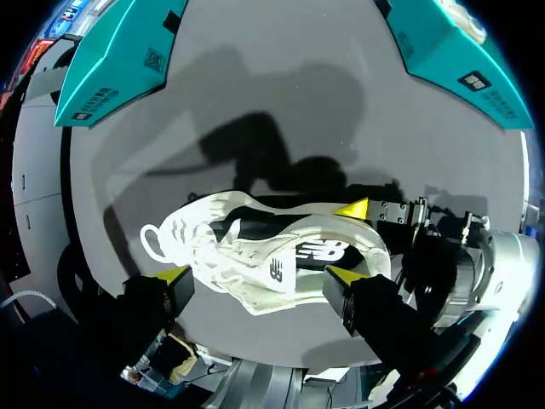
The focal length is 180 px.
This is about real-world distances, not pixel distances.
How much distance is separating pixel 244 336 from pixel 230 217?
0.29 m

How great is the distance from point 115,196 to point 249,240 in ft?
1.22

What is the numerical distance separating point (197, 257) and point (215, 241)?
0.087ft

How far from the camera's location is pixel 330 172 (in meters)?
0.21

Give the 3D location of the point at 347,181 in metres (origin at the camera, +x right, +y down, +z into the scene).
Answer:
(0.101, -0.028, 0.206)

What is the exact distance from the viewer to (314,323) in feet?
0.85

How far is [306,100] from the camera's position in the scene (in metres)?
0.20

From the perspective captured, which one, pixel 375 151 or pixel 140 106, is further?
pixel 140 106

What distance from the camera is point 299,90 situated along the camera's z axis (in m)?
0.20

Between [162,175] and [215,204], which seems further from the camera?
[162,175]

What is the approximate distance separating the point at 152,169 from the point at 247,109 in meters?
0.19

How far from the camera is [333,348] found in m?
0.26

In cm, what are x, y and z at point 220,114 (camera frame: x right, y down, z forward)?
(-6.3, -12.3, 22.3)

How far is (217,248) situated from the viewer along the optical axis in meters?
0.16

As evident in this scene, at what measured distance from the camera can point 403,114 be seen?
16.7 cm

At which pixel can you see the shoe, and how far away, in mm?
(265, 256), 135 mm

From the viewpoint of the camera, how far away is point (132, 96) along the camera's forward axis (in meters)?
0.24
